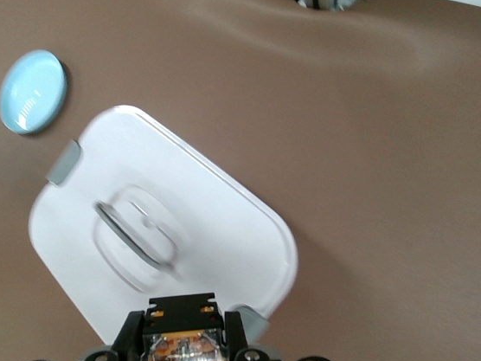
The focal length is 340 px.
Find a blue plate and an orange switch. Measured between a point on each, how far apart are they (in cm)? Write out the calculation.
Blue plate: pixel (32, 80), depth ≈ 73.1 cm
Orange switch: pixel (185, 355), depth ≈ 12.8 cm
Difference across the image ≈ 50.2 cm
Depth difference = 73.1 - 12.8 = 60.3 cm
Distance = √(difference across the image² + depth difference²) = √(50.2² + 60.3²) = 78.5 cm
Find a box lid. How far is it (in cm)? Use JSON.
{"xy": [222, 230], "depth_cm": 35.1}
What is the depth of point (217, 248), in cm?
35.0
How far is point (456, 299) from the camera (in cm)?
38.8
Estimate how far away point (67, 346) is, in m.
0.584
